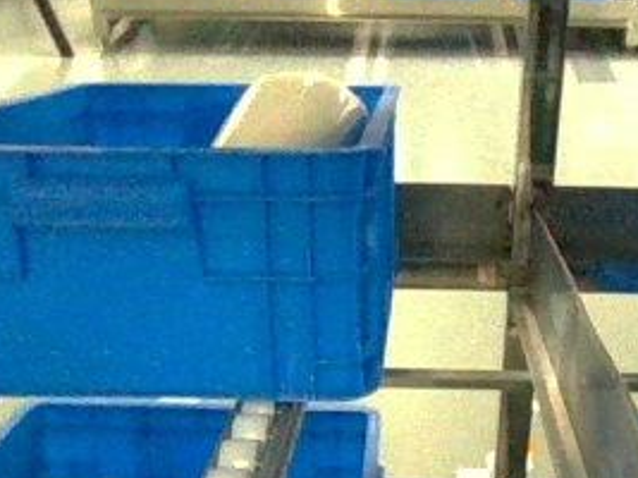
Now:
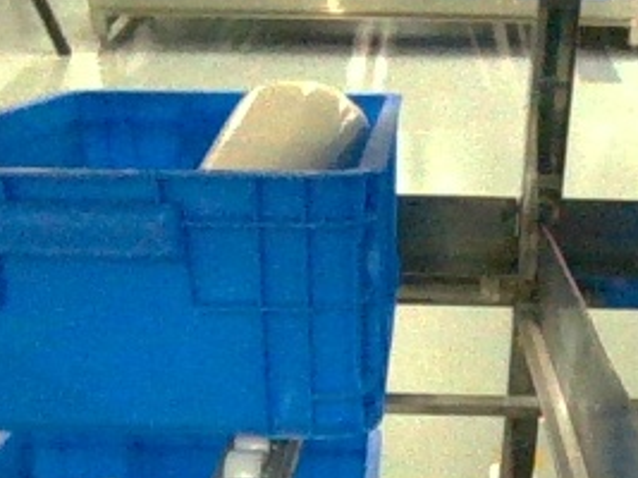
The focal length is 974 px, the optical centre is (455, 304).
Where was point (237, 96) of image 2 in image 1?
[241, 88]
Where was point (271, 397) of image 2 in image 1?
[275, 362]
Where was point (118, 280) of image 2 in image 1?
[133, 252]
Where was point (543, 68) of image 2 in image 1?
[535, 63]
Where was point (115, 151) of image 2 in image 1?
[124, 141]
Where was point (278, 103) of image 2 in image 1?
[281, 93]
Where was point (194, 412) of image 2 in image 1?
[204, 377]
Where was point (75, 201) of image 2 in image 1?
[93, 177]
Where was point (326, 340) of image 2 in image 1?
[328, 309]
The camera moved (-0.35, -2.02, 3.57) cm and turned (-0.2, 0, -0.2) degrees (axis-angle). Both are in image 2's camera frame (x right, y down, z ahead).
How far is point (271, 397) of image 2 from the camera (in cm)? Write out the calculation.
Match in image 1: (275, 362)
Lens distortion: small
Corrected for the turn = (275, 362) rotated by (0.2, 0, 0.2) degrees = (275, 358)
Shift in y = 358 - 397 = -39 px
Pixels from centre = 358 - 304 = 54 px
Depth = (focal length * move down - pixels from centre * move ahead) / shift = (974 * (-2.02) - 54 * 3.57) / (-39) = (-1967.48 - 192.78) / (-39) = -2160.26 / (-39) = 55.4 cm
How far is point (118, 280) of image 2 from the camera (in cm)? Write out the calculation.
Match in image 1: (133, 252)
Lens distortion: small
Corrected for the turn = (133, 252) rotated by (0.2, 0, 0.2) degrees = (133, 247)
Shift in y = 247 - 280 = -33 px
Pixels from centre = 247 - 304 = -57 px
Depth = (focal length * move down - pixels from centre * move ahead) / shift = (974 * (-2.02) - (-57) * 3.57) / (-33) = (-1967.48 - (-203.49)) / (-33) = -1763.99 / (-33) = 53.5 cm
